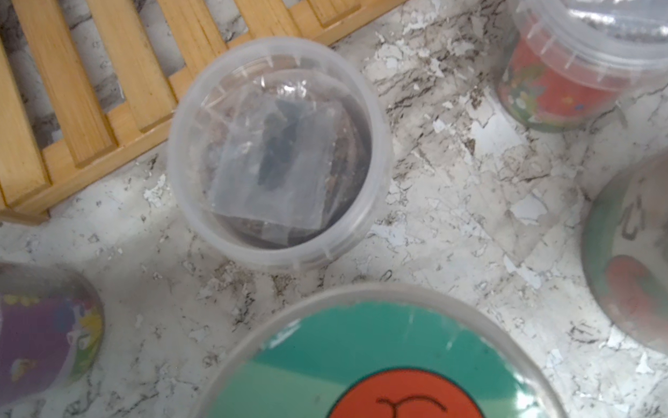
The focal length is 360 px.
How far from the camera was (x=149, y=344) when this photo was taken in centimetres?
17.9

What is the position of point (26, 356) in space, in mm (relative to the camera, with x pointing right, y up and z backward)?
(-114, -52, -147)

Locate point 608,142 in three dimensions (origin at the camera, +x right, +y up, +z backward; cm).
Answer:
(13.2, 3.0, -16.0)

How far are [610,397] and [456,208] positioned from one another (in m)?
0.10

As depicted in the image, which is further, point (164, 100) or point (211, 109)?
point (164, 100)

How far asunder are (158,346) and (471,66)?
0.648 feet

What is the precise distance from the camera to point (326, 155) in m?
0.12

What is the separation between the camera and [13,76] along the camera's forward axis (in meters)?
0.20

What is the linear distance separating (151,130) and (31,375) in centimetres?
10.3

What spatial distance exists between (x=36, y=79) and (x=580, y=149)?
27.8 cm

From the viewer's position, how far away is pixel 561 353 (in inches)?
5.74

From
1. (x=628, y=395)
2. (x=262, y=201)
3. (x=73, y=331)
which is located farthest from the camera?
(x=73, y=331)

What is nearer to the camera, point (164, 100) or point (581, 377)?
point (581, 377)

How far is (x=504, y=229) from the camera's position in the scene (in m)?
0.16

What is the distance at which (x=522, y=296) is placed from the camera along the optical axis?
15.3 centimetres

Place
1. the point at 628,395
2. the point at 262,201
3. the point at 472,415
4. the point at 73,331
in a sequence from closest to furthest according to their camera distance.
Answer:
1. the point at 472,415
2. the point at 262,201
3. the point at 628,395
4. the point at 73,331

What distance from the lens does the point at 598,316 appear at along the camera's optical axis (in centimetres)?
14.6

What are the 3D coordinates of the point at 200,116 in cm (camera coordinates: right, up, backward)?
(-4.2, 2.7, -12.5)

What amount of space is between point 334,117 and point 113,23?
0.14m

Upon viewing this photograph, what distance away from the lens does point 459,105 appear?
17.5cm

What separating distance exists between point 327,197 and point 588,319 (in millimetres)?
130

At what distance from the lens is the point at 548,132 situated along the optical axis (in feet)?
0.54

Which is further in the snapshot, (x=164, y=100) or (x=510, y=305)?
(x=164, y=100)
